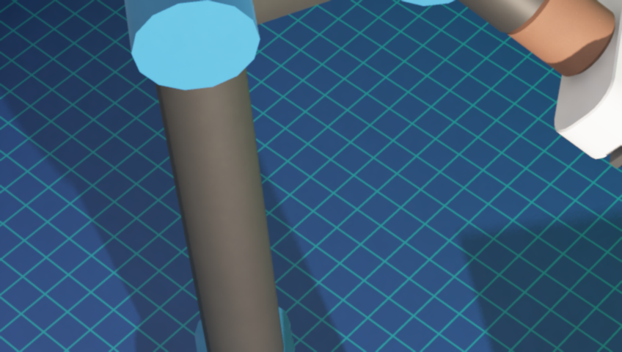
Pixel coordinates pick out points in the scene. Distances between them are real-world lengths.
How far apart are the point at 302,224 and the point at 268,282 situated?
300 millimetres

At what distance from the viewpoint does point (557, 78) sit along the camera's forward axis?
1.429 meters

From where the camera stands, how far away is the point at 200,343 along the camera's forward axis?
1.126m

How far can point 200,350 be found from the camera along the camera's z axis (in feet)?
3.692

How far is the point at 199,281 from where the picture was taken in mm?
1028

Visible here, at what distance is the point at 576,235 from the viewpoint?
1334 mm

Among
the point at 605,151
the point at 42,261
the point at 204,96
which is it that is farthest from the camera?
the point at 42,261

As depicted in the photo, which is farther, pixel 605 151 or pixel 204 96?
pixel 605 151

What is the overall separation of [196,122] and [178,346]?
1.272ft

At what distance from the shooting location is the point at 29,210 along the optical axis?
52.82 inches

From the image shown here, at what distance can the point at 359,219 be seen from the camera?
1.340 metres

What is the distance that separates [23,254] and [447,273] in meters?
0.299

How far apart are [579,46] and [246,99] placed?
0.189 m

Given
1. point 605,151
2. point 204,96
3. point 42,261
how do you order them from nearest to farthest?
point 204,96 < point 605,151 < point 42,261

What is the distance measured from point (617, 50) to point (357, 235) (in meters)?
0.388

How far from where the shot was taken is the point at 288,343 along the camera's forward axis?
112.1 centimetres

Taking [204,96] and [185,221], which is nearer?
[204,96]

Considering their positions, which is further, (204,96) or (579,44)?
(579,44)

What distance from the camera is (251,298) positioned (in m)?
1.031

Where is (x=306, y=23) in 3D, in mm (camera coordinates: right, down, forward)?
(-3, -120, 1463)

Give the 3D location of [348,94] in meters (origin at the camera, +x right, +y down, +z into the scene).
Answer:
(0.029, -0.062, 1.416)

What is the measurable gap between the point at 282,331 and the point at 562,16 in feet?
0.896

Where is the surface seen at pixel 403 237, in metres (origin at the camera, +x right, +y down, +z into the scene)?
(0.066, 0.044, 1.330)
